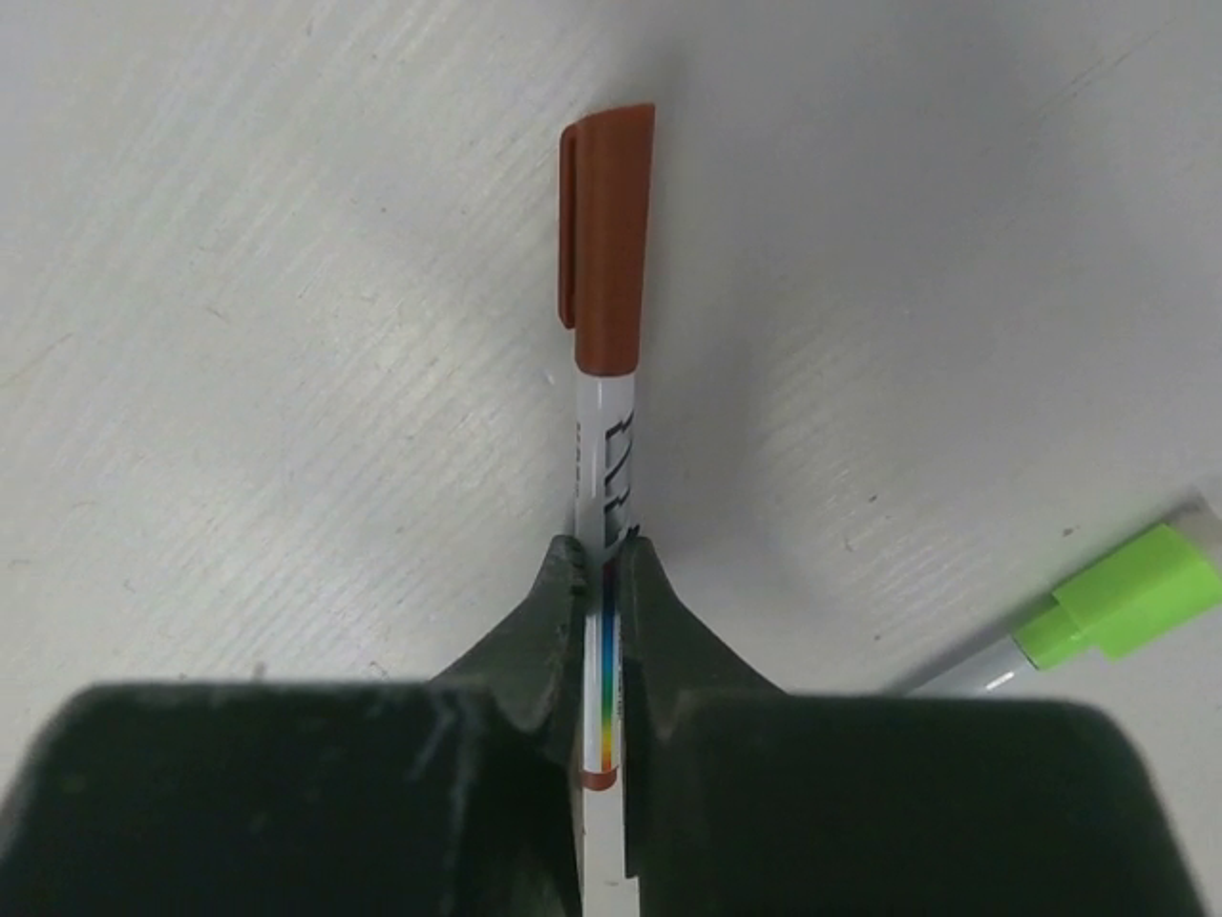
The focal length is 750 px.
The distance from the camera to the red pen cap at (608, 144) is 4.4 in.
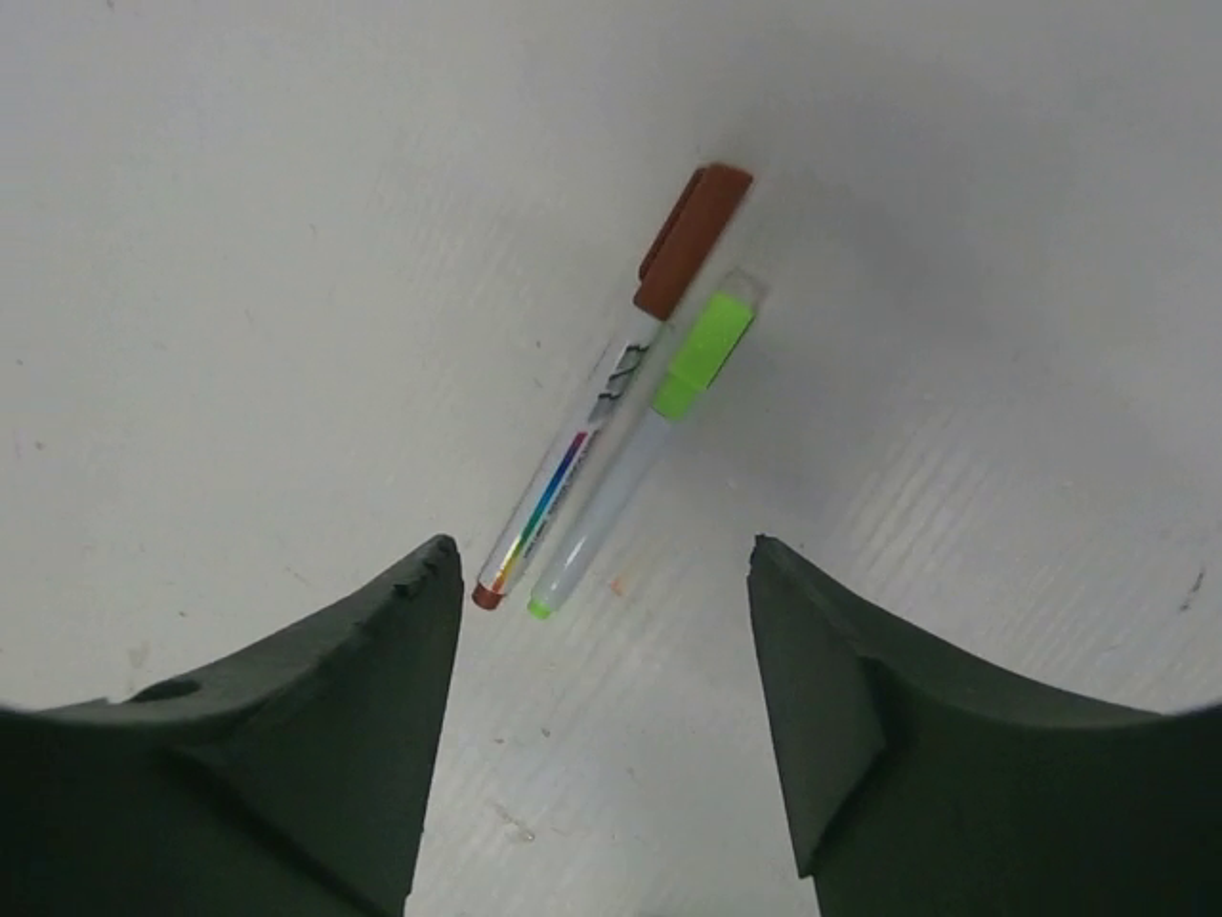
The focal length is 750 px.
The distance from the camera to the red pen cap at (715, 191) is 7.3 in.
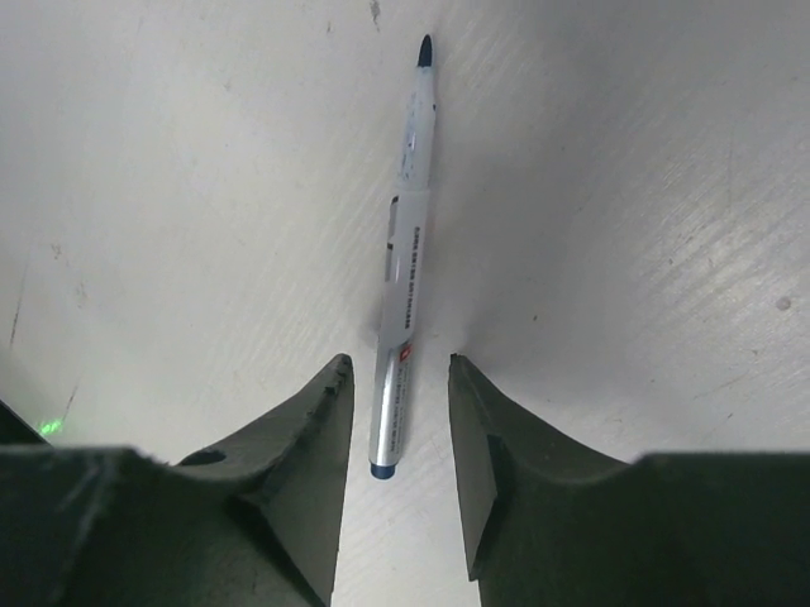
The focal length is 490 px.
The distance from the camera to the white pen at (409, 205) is 5.3 in.
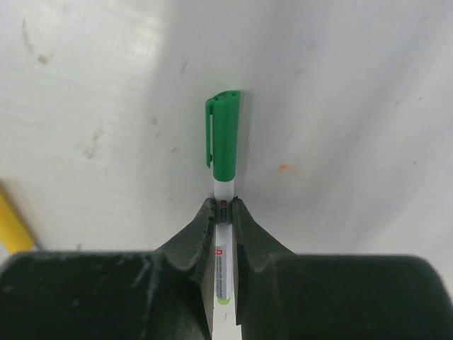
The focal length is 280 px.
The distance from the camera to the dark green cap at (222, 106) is 4.5 in.
